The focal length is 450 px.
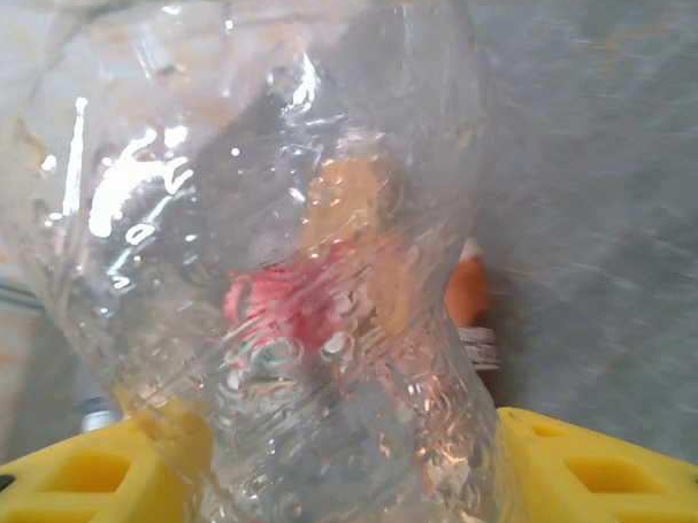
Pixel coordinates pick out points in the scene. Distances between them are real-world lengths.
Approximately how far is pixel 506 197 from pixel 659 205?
8.5 centimetres

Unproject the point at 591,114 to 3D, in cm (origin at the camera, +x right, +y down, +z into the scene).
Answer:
(15.0, -9.1, 27.3)

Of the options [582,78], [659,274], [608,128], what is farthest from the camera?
[582,78]

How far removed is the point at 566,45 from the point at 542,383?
0.746ft

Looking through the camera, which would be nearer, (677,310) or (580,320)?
(677,310)

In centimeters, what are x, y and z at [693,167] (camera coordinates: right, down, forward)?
(17.8, -4.9, 22.7)

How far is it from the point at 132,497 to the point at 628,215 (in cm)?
26.0

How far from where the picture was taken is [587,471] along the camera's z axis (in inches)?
2.76

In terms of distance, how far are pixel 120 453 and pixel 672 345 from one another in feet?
0.759

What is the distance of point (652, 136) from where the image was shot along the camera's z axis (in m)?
0.245

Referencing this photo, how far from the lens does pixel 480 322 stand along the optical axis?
0.755 feet

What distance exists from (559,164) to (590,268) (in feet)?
0.234

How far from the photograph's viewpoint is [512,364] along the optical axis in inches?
9.84

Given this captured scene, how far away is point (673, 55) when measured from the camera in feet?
0.835

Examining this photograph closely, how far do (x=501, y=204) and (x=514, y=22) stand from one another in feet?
0.513

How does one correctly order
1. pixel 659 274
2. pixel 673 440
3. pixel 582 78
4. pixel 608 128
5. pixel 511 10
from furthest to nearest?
pixel 511 10
pixel 582 78
pixel 608 128
pixel 659 274
pixel 673 440

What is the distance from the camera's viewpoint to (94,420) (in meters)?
0.448

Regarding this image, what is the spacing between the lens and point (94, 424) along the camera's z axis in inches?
17.54

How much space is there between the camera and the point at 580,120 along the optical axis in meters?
0.277

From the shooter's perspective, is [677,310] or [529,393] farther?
[529,393]

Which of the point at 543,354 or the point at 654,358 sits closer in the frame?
the point at 654,358

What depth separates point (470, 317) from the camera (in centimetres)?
22.8

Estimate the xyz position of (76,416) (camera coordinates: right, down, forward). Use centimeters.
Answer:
(-34.3, 19.6, 56.5)
